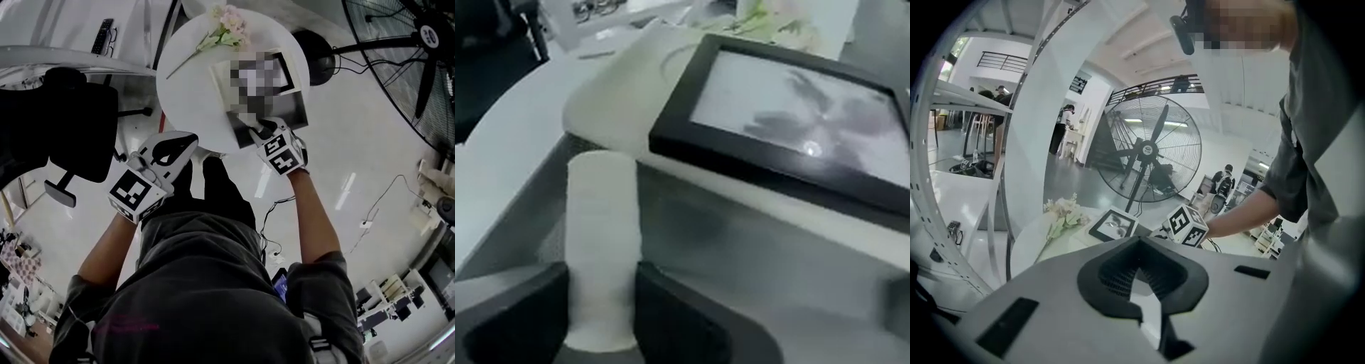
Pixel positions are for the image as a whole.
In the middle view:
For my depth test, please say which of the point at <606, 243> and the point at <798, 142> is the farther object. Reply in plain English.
My answer is the point at <798, 142>.
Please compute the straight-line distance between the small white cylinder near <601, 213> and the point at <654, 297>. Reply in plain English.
Looks like 4.0 cm.
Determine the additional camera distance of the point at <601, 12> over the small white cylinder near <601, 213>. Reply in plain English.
Looks like 39.4 cm.
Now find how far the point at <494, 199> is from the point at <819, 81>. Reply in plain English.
Looks like 26.4 cm.
